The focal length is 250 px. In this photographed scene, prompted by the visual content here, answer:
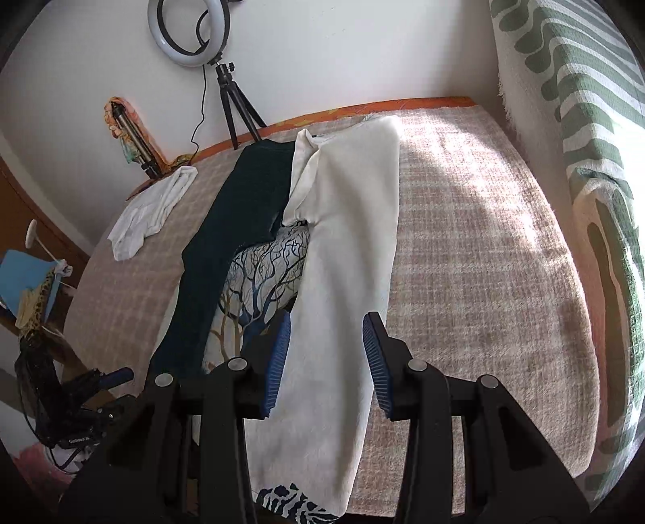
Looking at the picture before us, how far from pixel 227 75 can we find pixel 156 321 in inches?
19.32

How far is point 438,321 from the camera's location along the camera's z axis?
0.192m

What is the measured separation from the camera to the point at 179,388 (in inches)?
2.68

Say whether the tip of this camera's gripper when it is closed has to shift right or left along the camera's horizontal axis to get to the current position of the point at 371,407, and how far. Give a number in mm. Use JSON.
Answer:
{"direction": "right", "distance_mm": 38}

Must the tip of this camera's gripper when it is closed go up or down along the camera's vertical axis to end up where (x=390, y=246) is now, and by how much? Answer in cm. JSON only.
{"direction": "up", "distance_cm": 4.6}

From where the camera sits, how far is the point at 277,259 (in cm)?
28.3

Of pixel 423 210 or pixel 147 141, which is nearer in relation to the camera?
pixel 423 210

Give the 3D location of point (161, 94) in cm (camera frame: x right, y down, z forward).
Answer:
(-44.0, -43.6, 45.7)

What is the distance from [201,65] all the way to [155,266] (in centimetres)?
43.2

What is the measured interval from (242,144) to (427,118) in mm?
406

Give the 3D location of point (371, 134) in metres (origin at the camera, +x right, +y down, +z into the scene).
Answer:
(0.079, -0.198, 0.368)

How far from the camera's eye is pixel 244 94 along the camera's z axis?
0.479 meters

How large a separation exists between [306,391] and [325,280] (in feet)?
0.352

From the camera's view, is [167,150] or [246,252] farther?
[167,150]

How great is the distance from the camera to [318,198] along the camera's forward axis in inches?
12.16

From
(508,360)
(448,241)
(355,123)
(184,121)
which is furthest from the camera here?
(184,121)

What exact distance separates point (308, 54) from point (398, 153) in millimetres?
316

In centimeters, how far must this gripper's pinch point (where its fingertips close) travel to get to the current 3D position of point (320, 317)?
10.2

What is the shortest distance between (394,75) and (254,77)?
0.311 metres

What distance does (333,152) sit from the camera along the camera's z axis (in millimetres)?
370

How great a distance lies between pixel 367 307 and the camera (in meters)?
0.219

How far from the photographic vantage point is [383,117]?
0.376 metres

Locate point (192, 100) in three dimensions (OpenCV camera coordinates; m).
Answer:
(-0.341, -0.404, 0.487)

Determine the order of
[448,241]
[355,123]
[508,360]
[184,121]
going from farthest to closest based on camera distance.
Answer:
[184,121], [355,123], [448,241], [508,360]

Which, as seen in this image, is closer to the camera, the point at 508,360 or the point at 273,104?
the point at 508,360

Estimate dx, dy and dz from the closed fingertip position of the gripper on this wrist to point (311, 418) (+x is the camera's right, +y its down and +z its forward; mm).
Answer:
(-11, 100, 46)

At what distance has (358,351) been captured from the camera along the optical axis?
0.666 feet
